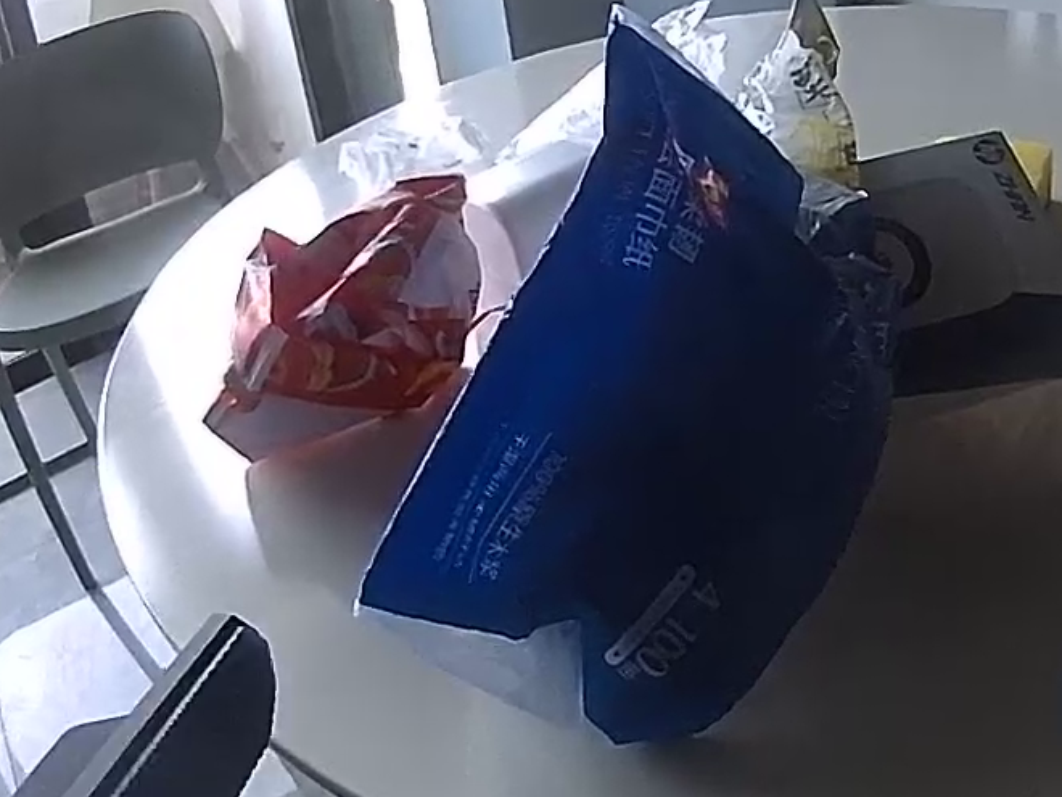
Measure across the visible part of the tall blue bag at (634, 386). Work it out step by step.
Actual size ≈ 8.1 cm
Endpoints: (500, 326), (870, 492)
Size in the image = √((870 - 500)² + (492 - 326)²) = 406 px
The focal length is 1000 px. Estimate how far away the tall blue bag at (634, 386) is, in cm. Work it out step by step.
Distance from the camera = focal length × actual size / size in the image = 1000 × 8.1 / 406 = 20.0 cm
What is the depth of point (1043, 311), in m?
0.245
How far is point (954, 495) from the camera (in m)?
0.276
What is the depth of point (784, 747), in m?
0.207
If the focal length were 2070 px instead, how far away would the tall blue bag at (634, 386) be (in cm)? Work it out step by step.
Distance from the camera = focal length × actual size / size in the image = 2070 × 8.1 / 406 = 41.3 cm
